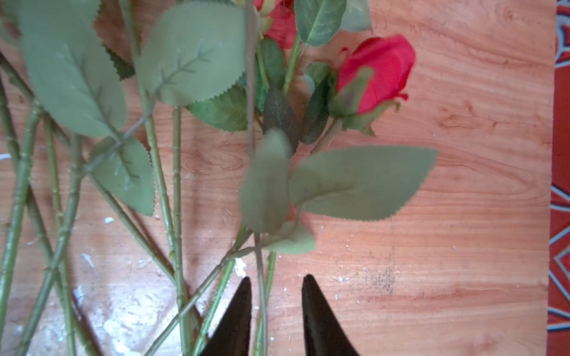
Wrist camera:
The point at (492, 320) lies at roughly 21.8 centimeters from the camera.
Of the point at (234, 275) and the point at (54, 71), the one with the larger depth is the point at (234, 275).
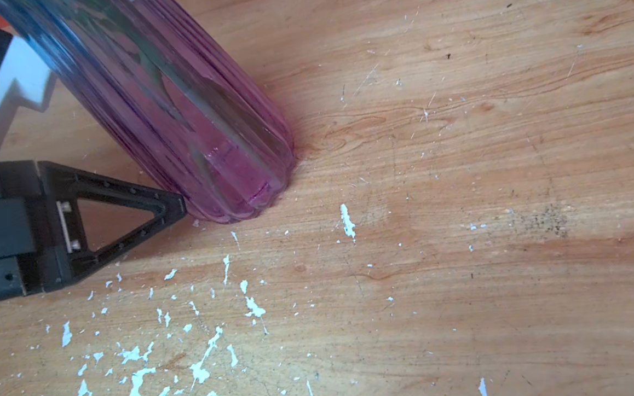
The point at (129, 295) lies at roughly 32.5 centimeters from the camera.
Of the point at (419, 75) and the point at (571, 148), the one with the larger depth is the point at (419, 75).
